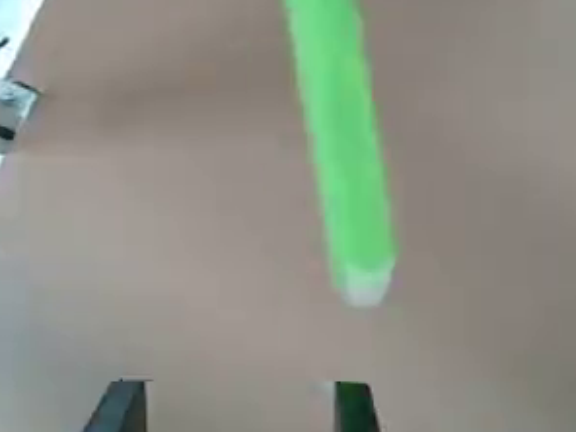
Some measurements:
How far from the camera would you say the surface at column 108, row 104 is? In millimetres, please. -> Approximately 620 mm.
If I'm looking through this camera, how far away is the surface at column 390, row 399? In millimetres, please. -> Depth: 548 mm.
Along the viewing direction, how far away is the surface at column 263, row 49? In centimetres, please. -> It's about 59.3 cm away.
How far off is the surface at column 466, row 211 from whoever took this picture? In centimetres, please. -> Close to 54.7 cm.
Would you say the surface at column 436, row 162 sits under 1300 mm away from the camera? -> Yep.
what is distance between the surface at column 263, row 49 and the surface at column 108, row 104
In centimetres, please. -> 13.8 cm or so.
